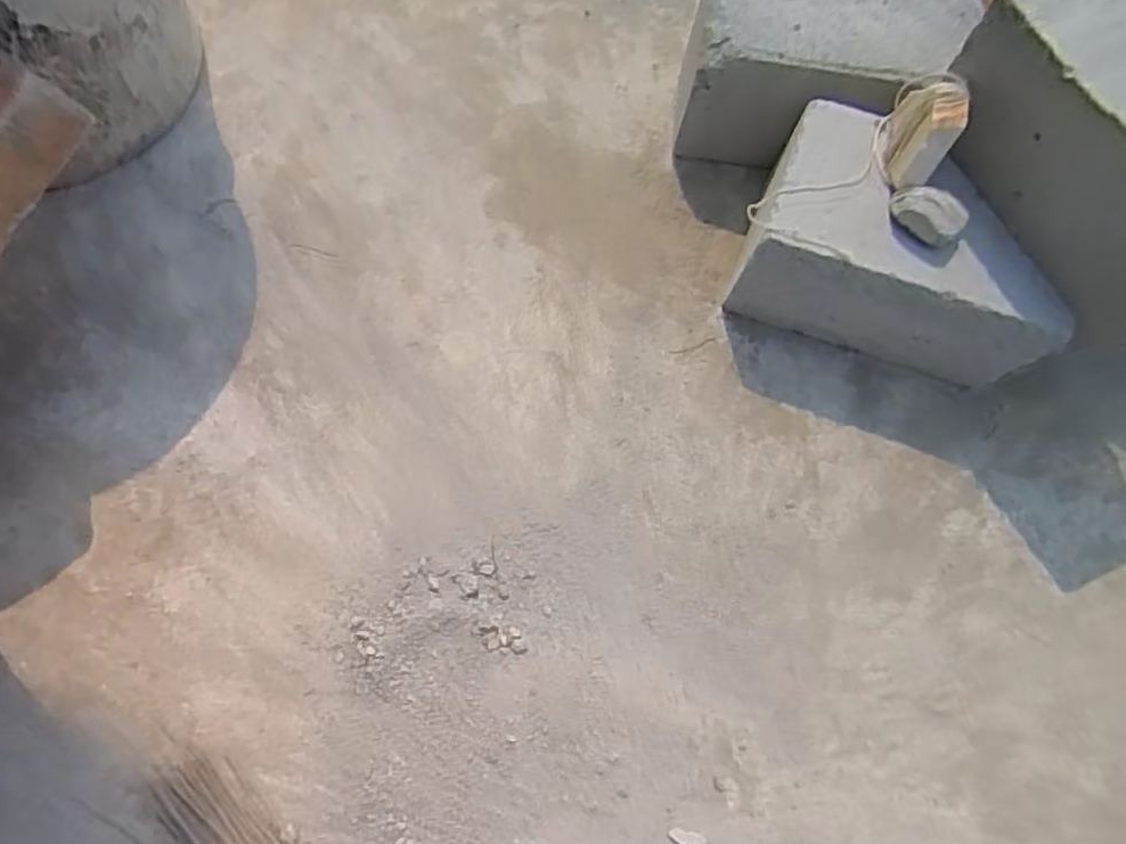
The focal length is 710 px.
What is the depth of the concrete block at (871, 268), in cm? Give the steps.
Edge pixels: (749, 219), (1072, 320)
Physical size ≈ 24.5 cm
Size in pixels = sqrt((1072 - 749)^2 + (320 - 219)^2) = 338 px
Distance from the camera = focal length * physical size / size in pixels = 710 * 24.5 / 338 = 51.5 cm
